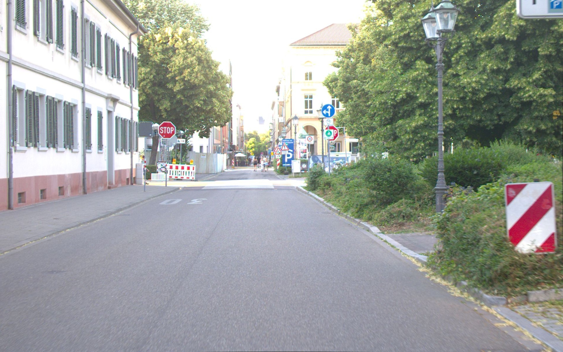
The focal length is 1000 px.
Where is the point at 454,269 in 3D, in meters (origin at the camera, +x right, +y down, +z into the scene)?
(2.22, 1.23, 12.76)

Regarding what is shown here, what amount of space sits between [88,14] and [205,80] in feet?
100

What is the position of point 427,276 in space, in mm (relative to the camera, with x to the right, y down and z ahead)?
(1929, 1349, 13102)

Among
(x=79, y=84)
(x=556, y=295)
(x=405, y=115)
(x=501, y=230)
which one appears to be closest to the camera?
(x=556, y=295)

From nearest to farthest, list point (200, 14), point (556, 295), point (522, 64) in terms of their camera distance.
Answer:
point (556, 295) < point (522, 64) < point (200, 14)

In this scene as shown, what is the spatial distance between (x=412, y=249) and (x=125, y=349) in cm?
938

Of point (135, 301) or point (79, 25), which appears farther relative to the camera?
point (79, 25)

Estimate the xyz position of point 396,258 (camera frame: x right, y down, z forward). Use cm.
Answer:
(178, 131, 1534)

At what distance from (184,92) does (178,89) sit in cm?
569

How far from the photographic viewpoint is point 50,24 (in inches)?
1242

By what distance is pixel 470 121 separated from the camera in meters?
41.2

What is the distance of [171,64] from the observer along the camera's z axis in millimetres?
74652

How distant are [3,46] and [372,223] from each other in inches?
412

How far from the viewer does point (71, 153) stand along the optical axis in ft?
112

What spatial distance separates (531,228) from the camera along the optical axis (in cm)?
1071

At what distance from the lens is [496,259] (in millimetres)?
10598

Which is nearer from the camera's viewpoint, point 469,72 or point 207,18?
point 469,72

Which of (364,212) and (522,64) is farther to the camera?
(522,64)

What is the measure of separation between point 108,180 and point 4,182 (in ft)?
54.7

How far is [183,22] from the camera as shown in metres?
73.0

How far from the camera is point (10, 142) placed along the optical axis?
26.2 m

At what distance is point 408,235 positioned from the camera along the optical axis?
63.1 ft

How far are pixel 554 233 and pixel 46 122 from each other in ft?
71.7
